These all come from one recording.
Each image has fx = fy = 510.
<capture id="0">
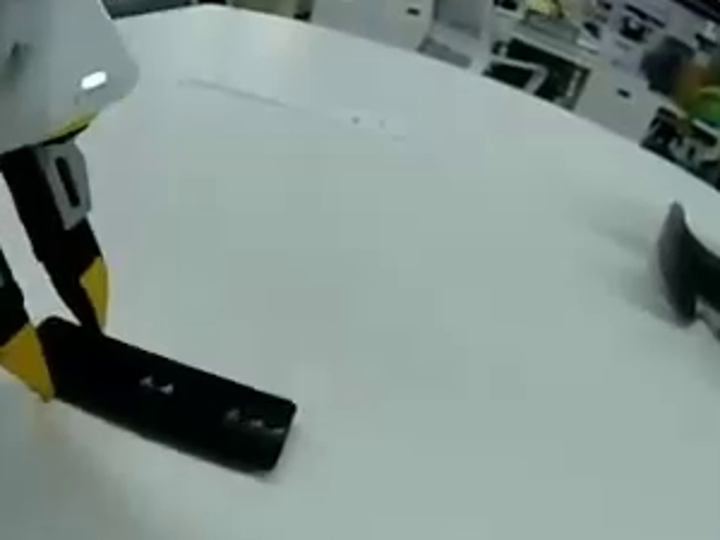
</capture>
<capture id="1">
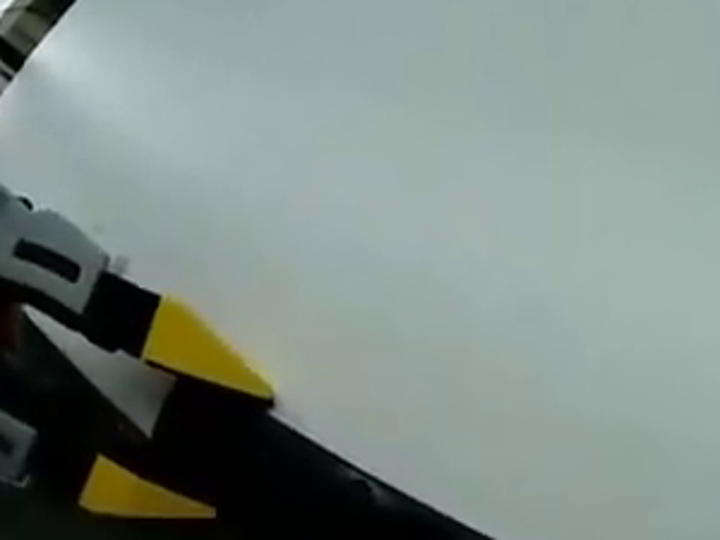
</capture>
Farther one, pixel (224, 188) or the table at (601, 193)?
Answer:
Pixel (224, 188).
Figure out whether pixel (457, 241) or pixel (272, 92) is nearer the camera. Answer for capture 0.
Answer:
Pixel (457, 241).
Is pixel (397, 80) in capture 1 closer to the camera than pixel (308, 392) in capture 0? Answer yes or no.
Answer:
Yes.
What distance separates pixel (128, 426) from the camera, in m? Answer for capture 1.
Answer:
0.186 m.
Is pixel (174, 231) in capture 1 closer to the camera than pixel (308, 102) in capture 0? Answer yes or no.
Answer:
Yes.
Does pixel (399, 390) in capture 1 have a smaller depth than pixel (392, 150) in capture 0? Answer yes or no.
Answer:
Yes.
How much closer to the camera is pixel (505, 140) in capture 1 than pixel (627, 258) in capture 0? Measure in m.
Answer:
0.306 m.
